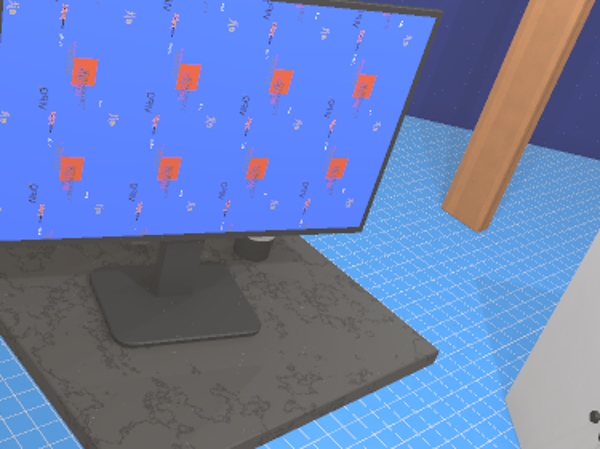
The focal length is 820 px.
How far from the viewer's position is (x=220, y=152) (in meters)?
1.04

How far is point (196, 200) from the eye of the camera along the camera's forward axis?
3.514 ft

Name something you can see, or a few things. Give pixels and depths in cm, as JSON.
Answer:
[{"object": "monitor", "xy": [184, 130], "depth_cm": 100.1}]

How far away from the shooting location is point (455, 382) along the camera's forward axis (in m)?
2.29

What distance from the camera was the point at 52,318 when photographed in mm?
1068

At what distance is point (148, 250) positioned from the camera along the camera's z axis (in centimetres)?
126.0

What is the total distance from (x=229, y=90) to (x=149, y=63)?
112mm

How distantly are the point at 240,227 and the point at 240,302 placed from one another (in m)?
0.13

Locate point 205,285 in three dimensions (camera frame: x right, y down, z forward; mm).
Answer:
(-140, 90, 1207)

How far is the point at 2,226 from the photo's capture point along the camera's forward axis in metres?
0.96

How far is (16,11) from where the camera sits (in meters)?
0.83

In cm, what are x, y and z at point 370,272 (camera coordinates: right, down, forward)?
(22.3, 15.4, 265.4)

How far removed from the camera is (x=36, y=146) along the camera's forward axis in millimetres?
923
